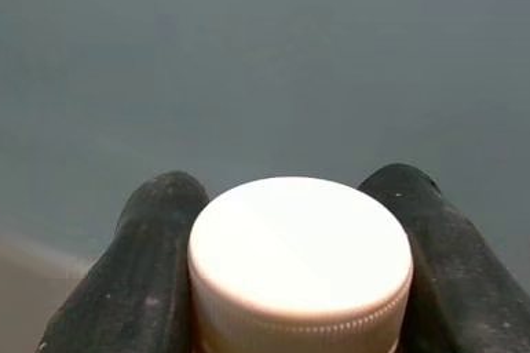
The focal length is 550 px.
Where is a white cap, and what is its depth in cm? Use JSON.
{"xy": [302, 268], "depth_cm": 6.5}
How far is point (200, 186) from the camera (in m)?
0.09
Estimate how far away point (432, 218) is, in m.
0.07
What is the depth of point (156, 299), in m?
0.06
